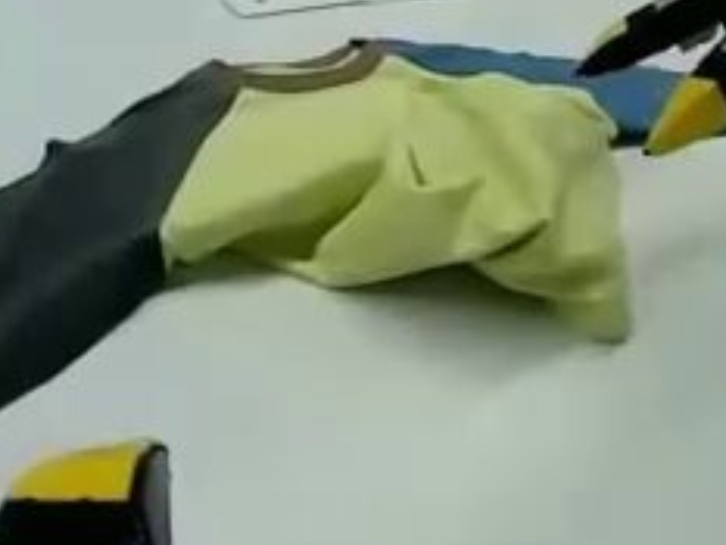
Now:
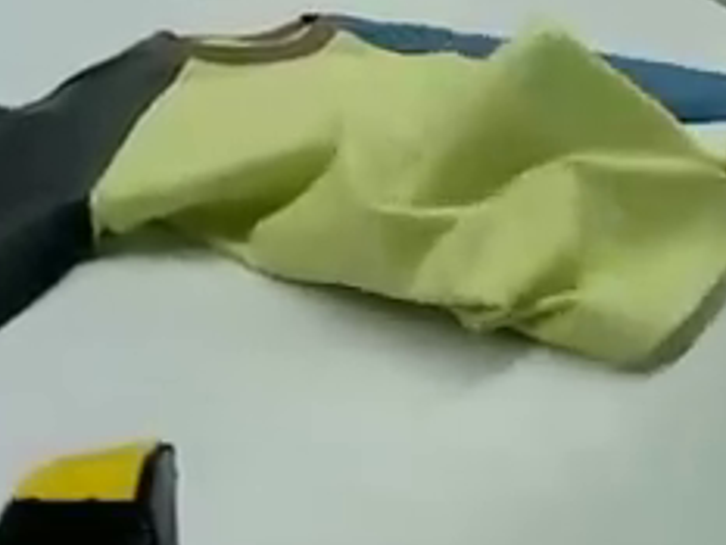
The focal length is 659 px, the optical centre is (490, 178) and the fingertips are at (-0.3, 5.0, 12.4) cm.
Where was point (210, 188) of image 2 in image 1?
[272, 213]
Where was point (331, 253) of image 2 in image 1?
[389, 269]
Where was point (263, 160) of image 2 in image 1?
[320, 183]
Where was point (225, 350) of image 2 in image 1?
[294, 369]
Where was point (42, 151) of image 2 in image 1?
[106, 185]
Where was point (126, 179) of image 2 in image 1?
[191, 209]
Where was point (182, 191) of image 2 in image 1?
[245, 217]
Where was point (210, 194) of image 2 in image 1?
[272, 219]
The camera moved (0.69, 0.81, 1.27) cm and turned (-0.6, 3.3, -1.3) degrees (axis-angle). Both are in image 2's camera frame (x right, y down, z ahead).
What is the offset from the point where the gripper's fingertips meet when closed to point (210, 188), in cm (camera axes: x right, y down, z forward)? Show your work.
Same point in image 1: (272, 213)
Lens distortion: too large to triangulate
Depth by eye ≈ 26.2 cm
Right of the camera ≈ -11.9 cm
Down from the camera ≈ 0.4 cm
From the fingertips = (right, down, depth) - fingertips = (-11.9, 0.4, 26.2) - (-0.3, 5.0, 12.4) = (-11.6, -4.6, 13.8) cm
Between the fingers? no
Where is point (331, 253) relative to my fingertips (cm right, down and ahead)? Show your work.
Same point in image 1: (389, 269)
Lens distortion: too large to triangulate
Depth by eye ≈ 25.0 cm
Right of the camera ≈ -6.2 cm
Down from the camera ≈ 2.9 cm
From the fingertips = (right, down, depth) - fingertips = (-6.2, 2.9, 25.0) - (-0.3, 5.0, 12.4) = (-5.9, -2.1, 12.6) cm
Between the fingers? no
